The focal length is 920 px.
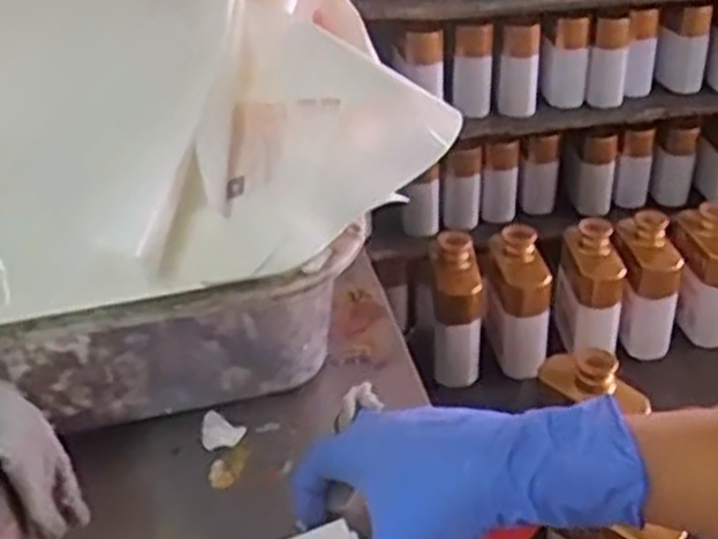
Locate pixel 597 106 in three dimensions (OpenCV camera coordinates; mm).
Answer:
(349, -239, 1314)

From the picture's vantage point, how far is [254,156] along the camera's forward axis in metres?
0.536

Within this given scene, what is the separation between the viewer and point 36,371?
49.5 cm

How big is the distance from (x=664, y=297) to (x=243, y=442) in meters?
0.648

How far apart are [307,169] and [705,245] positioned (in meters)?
0.676

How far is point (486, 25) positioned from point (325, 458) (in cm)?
88.7

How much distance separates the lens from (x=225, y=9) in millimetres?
575

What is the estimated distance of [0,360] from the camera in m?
0.485

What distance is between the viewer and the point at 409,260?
1.348 metres

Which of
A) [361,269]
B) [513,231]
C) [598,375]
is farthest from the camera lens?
[513,231]

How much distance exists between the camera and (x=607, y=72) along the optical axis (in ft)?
4.196

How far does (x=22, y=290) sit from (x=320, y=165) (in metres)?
0.198

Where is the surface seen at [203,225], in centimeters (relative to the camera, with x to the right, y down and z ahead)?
(-8.8, -2.5, 53.8)

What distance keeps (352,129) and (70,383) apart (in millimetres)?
200

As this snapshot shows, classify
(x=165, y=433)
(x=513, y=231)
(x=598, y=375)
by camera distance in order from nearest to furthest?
(x=165, y=433) < (x=598, y=375) < (x=513, y=231)

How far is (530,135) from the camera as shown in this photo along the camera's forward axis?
1.295 meters

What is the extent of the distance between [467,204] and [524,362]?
37.3 cm

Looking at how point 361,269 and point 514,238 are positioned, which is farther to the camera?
point 514,238

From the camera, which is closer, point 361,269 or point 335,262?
point 335,262

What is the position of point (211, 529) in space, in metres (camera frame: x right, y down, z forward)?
(-0.074, 0.133, 0.487)

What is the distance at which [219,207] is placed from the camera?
53.4 cm

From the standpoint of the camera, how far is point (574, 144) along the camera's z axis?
1.293 meters

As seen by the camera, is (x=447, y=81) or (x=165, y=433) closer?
(x=165, y=433)
